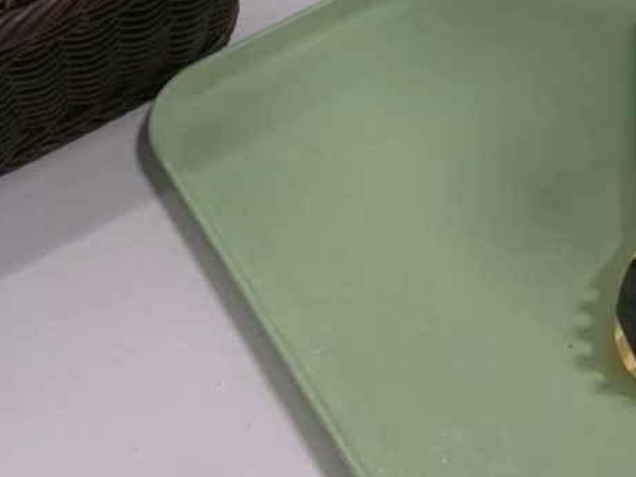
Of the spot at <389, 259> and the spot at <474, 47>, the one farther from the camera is the spot at <474, 47>.
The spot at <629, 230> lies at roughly 33.2cm from the camera.
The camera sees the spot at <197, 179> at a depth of 35.7cm.
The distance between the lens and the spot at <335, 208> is 34.5cm.
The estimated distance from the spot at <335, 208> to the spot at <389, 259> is 3.1cm.
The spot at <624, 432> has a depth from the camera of 29.1cm.
